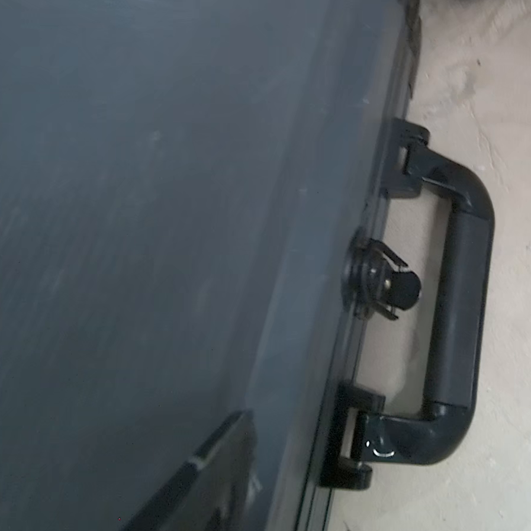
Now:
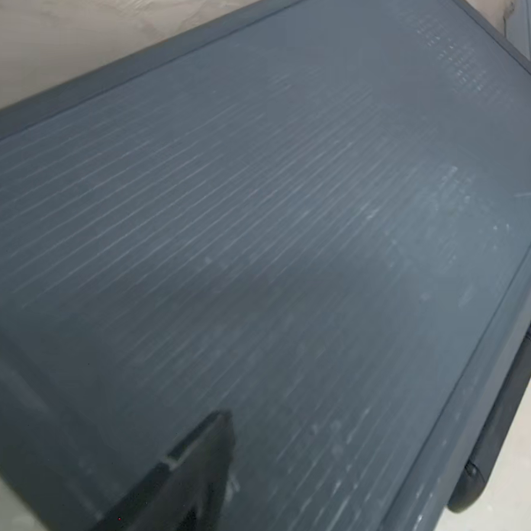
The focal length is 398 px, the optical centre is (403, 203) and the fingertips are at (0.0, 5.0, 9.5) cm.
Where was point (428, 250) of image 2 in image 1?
[141, 283]
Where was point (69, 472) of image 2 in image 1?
out of view
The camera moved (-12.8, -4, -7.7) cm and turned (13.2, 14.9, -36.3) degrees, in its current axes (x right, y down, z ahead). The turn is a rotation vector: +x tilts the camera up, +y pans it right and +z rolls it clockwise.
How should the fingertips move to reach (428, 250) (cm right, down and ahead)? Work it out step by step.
Same point in image 1: (141, 283)
Lens distortion: small
With the camera's turn undone = (141, 283) rotated by (-13.2, -14.9, 36.3) degrees = (-75, 146)
Shift in x = -75 - 428 = -503 px
Pixels from centre = -75 - 403 = -478 px
Depth = (focal length × move right - pixels from centre × move ahead) / shift = (398 × (-12.8) - (-478) × (-7.7)) / (-503) = (-5094.4 - 3680.6) / (-503) = -8775 / (-503) = 17.4 cm
Right of the camera ≈ 1.1 cm
Down from the camera ≈ 1.9 cm
From the fingertips = (right, down, depth) - fingertips = (1.1, 1.9, 17.4) - (0.0, 5.0, 9.5) = (1.1, -3.1, 7.9) cm
Between the fingers? no
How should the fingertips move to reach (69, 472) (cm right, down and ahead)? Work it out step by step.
Same point in image 1: out of view, so can't triangulate
Depth ≈ 10.5 cm
Right of the camera ≈ -8.8 cm
Down from the camera ≈ 6.7 cm
From the fingertips = (right, down, depth) - fingertips = (-8.8, 6.7, 10.5) - (0.0, 5.0, 9.5) = (-8.8, 1.7, 1.0) cm
Between the fingers? no
